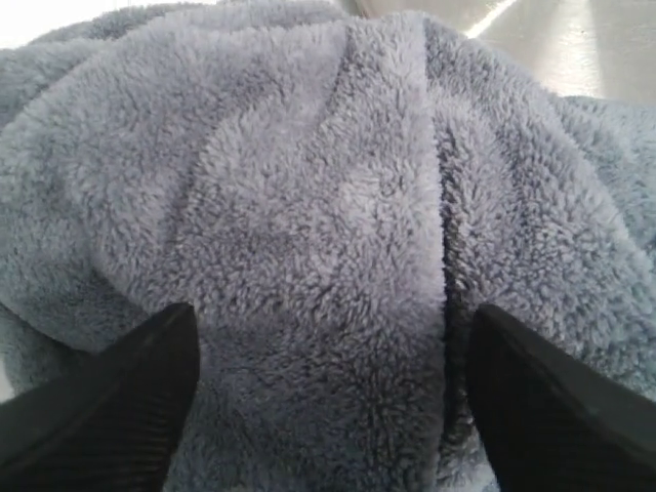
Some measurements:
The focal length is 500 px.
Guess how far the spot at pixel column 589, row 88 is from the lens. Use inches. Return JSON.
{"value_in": 10.1}

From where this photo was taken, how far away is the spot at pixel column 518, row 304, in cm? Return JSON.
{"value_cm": 12.5}

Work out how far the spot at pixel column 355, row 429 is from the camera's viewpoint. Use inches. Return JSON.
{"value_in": 4.9}

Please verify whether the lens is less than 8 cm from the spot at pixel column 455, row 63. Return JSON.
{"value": false}

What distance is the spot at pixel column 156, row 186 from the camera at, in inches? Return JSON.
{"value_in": 5.4}

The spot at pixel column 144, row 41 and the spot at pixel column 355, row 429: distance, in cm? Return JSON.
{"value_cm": 11.8}

